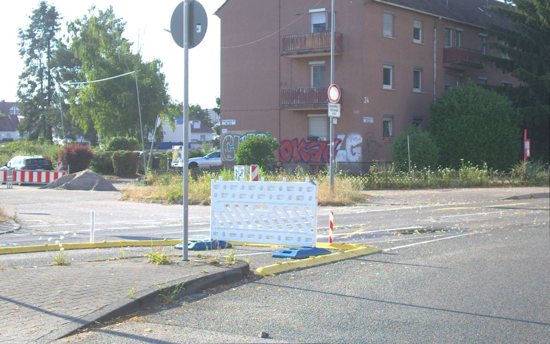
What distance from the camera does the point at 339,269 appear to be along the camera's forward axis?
12.6 metres

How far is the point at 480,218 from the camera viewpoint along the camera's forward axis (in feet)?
74.8

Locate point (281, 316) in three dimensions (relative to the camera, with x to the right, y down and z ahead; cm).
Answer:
(8, 133, 891)

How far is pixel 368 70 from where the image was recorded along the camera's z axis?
5046 centimetres

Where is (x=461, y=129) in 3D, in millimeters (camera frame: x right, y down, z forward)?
(9810, -2013, 51121)

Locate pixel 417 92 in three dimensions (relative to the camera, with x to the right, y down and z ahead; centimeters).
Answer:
(801, -419, 5434)

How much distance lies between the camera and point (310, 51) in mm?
51070

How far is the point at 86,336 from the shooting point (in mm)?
7997

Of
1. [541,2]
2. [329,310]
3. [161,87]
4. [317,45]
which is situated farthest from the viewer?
[161,87]

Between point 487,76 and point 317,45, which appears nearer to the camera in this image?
point 317,45

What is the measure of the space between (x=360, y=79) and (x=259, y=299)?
41.5 meters

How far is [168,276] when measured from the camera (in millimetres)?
10436

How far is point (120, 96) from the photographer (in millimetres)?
74965

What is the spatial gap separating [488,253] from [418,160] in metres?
33.1

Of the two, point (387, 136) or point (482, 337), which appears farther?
point (387, 136)

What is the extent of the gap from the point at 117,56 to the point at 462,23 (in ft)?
97.7

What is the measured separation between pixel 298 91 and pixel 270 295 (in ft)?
137

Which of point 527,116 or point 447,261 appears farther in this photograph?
point 527,116

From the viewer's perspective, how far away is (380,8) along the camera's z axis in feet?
167

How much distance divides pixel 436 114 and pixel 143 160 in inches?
689

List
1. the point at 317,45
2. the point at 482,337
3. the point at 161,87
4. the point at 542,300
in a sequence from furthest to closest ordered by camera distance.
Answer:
the point at 161,87
the point at 317,45
the point at 542,300
the point at 482,337

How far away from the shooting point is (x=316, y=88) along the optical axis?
5103cm

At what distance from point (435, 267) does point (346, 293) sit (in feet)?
9.23
